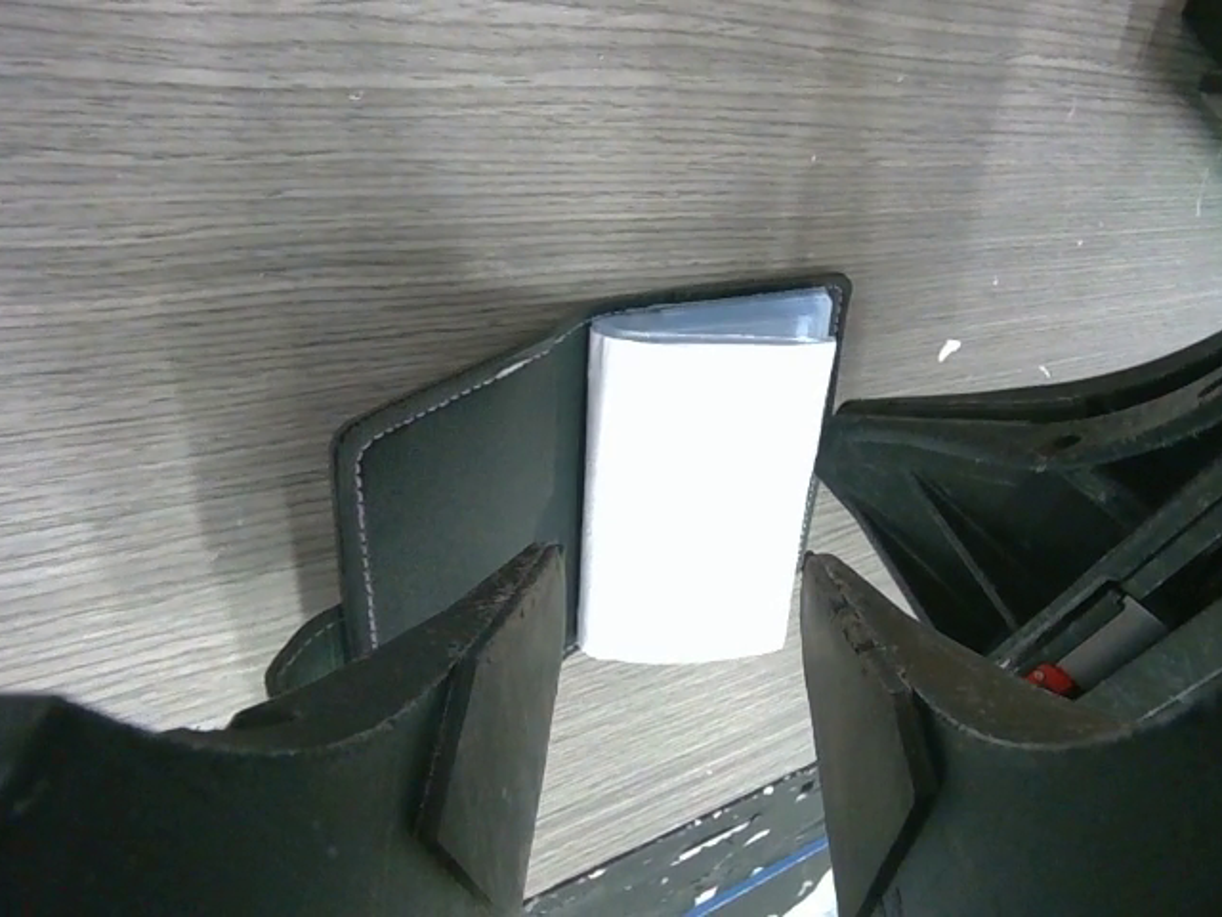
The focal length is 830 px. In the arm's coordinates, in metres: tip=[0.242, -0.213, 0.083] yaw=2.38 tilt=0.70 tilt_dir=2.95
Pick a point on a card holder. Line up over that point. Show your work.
Card holder: at (453, 459)
Spot straight below the gripper: (521, 426)
Offset right in the picture ~ -0.018 m
Offset up in the picture ~ -0.003 m
Picture right, in the arm's axes = (cos(yaw), sin(yaw)) = (cos(2.38), sin(2.38)) = (-0.724, 0.690)
Picture up, in the arm's axes = (-sin(yaw), cos(yaw)) = (-0.690, -0.724)
Move = offset right * picture right + offset up * picture up = -0.018 * (-0.724, 0.690) + (-0.003) * (-0.690, -0.724) = (0.015, -0.010) m
Target = tip + move = (0.242, -0.213) + (0.015, -0.010) = (0.257, -0.223) m
Distance to move = sqrt(0.015**2 + (-0.010)**2) = 0.018 m
Lined up already (within 0.02 m)? 0.018 < 0.02, so yes
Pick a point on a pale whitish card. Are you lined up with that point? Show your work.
Pale whitish card: at (701, 488)
Spot straight below the gripper: (521, 426)
Offset right in the picture ~ 0.040 m
Offset up in the picture ~ -0.022 m
Picture right, in the arm's axes = (cos(yaw), sin(yaw)) = (cos(2.38), sin(2.38)) = (-0.724, 0.690)
Picture up, in the arm's axes = (-sin(yaw), cos(yaw)) = (-0.690, -0.724)
Move = offset right * picture right + offset up * picture up = 0.040 * (-0.724, 0.690) + (-0.022) * (-0.690, -0.724) = (-0.014, 0.044) m
Target = tip + move = (0.242, -0.213) + (-0.014, 0.044) = (0.228, -0.169) m
Distance to move = sqrt((-0.014)**2 + 0.044**2) = 0.046 m
Lined up (within 0.02 m)? 0.046 >= 0.02, so no
